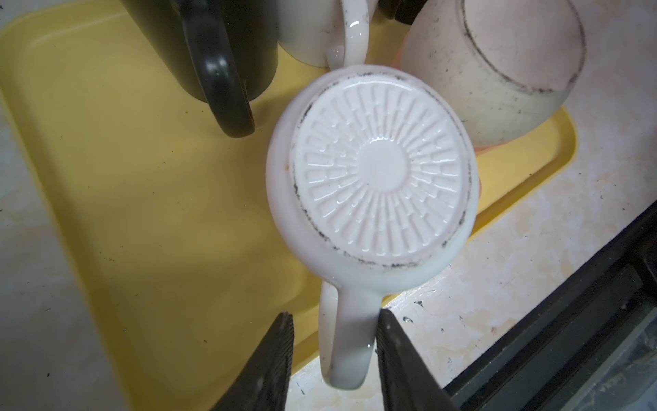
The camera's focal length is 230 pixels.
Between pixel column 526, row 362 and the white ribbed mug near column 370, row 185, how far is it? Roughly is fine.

about 208 millimetres

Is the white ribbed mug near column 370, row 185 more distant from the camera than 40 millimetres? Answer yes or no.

yes

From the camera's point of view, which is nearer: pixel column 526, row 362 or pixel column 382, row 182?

pixel column 382, row 182

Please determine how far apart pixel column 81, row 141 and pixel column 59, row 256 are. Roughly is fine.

about 68 millimetres

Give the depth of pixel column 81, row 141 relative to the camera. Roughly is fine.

about 151 millimetres

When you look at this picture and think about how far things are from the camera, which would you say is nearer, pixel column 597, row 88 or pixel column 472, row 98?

pixel column 472, row 98

